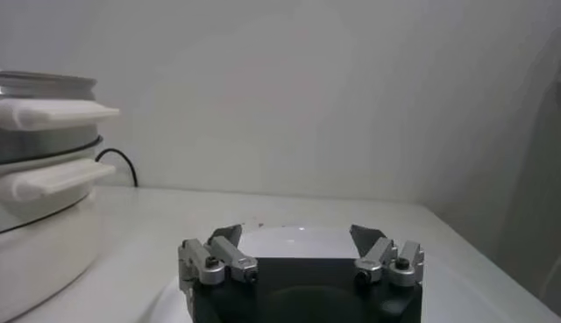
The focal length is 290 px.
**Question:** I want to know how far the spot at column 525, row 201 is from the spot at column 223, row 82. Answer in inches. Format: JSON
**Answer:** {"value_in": 26.6}

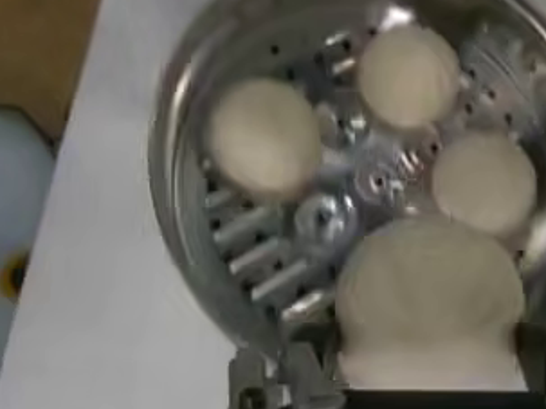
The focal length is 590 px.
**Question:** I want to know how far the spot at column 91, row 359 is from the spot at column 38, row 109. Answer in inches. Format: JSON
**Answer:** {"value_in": 38.5}

